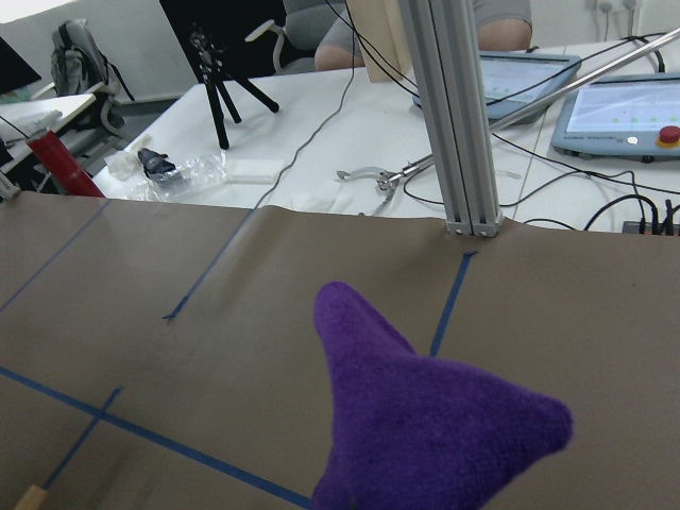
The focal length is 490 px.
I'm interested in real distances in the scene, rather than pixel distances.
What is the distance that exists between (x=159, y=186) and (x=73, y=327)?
44.7cm

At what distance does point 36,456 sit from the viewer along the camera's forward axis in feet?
1.815

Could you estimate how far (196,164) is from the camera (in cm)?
106.2

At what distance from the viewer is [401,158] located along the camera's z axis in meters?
0.901

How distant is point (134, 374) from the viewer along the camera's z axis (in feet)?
1.943

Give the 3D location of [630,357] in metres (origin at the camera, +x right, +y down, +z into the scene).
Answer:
(0.266, 0.096, 0.448)

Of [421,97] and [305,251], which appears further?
[305,251]

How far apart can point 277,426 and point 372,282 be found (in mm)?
195

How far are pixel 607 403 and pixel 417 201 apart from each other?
1.506 feet

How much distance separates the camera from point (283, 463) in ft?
1.544

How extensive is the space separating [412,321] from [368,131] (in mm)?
548

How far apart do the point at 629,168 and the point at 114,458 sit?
78.1cm

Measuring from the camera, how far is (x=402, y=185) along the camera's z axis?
860 millimetres

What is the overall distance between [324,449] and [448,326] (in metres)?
0.178

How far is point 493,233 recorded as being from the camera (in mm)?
581

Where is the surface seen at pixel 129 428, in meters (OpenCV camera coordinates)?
(-0.234, 0.195, 0.544)

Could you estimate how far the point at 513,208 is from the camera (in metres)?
0.740

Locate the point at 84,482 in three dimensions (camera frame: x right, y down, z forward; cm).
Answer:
(-26.9, 24.2, 51.4)

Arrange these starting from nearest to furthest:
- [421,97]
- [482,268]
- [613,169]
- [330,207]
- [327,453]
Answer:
1. [327,453]
2. [421,97]
3. [482,268]
4. [613,169]
5. [330,207]

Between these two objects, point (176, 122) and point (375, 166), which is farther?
point (176, 122)

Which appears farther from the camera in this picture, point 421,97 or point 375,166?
point 375,166

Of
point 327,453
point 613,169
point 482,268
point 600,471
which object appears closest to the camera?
point 600,471

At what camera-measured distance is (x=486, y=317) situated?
51.5 centimetres
